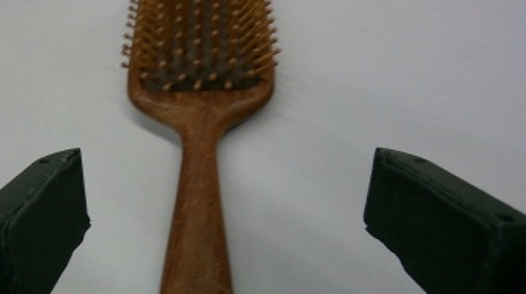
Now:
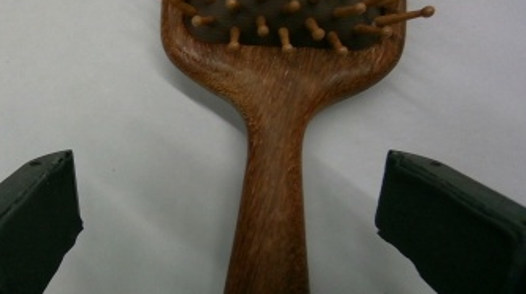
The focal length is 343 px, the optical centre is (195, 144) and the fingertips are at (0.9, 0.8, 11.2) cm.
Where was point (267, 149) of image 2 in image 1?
[192, 147]
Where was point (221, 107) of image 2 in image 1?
[164, 131]
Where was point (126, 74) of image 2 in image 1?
[105, 120]
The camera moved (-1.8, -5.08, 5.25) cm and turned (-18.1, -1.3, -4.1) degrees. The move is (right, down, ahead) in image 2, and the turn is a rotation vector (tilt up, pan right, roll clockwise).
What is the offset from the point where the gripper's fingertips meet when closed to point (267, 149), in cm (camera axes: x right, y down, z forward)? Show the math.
Match in image 1: (192, 147)
Lens distortion: small
With the camera's turn undone = (192, 147) rotated by (18.1, 1.3, 4.1) degrees = (204, 35)
Disparity in y = 35 - 149 = -114 px
Pixels from centre = 35 - 144 = -109 px
Depth = (focal length · move down - pixels from centre · move ahead) / disparity = (343 · (-5.08) - (-109) · 5.25) / (-114) = (-1742.44 - (-572.25)) / (-114) = -1170.19 / (-114) = 10.3 cm
Right of the camera = (x - centre x) · depth / focal length = (267 - 195) · 10.3 / 343 = 2.2 cm
Down from the camera = (y - centre y) · depth / focal length = (149 - 144) · 10.3 / 343 = 0.2 cm
Offset = (right, down, depth) - fingertips = (2.2, 0.2, 10.3) - (0.9, 0.8, 11.2) = (1.3, -0.6, -0.9) cm
Between the fingers? yes
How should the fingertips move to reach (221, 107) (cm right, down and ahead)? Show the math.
Match in image 1: (164, 131)
Lens distortion: small
With the camera's turn undone = (164, 131) rotated by (18.1, 1.3, 4.1) degrees = (175, 15)
Disparity in y = 15 - 107 = -92 px
Pixels from centre = 15 - 144 = -129 px
Depth = (focal length · move down - pixels from centre · move ahead) / disparity = (343 · (-5.08) - (-129) · 5.25) / (-92) = (-1742.44 - (-677.25)) / (-92) = -1065.19 / (-92) = 11.6 cm
Right of the camera = (x - centre x) · depth / focal length = (221 - 195) · 11.6 / 343 = 0.9 cm
Down from the camera = (y - centre y) · depth / focal length = (107 - 144) · 11.6 / 343 = -1.3 cm
Offset = (right, down, depth) - fingertips = (0.9, -1.3, 11.6) - (0.9, 0.8, 11.2) = (0.0, -2.1, 0.4) cm
Between the fingers? no
